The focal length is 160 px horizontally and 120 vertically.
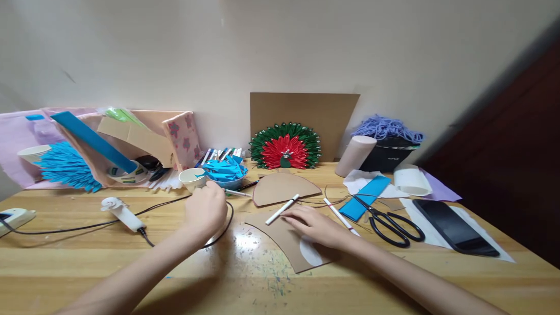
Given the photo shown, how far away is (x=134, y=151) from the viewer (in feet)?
1.633

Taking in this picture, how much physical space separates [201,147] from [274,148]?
27.1 centimetres

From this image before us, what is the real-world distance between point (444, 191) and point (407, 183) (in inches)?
4.10

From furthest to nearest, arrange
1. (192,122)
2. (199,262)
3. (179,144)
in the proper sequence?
(192,122) > (179,144) > (199,262)

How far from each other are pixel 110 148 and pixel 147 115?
0.167 metres

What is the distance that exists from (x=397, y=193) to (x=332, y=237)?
0.336m

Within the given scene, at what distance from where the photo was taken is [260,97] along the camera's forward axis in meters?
0.463

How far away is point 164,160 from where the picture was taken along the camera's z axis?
0.394 meters

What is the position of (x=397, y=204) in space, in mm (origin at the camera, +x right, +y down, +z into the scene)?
(306, 166, 466)

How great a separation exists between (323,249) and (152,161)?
1.865 feet

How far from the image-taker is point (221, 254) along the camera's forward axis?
28.7cm

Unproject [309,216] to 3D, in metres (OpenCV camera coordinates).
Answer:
(0.055, 0.149, 0.314)

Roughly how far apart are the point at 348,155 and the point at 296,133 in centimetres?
17.8

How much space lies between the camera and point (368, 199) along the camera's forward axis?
468mm

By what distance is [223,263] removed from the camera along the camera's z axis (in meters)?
0.274

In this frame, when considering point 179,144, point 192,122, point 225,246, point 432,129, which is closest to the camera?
point 225,246

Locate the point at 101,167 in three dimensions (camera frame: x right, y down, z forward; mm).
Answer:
(-493, 37, 384)

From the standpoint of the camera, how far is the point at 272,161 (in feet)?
1.819

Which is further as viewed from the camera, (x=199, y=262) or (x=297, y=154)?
(x=297, y=154)

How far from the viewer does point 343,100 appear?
504 millimetres

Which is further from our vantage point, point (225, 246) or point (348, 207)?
point (348, 207)

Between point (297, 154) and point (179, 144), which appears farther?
point (297, 154)

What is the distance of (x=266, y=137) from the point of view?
53.1 cm
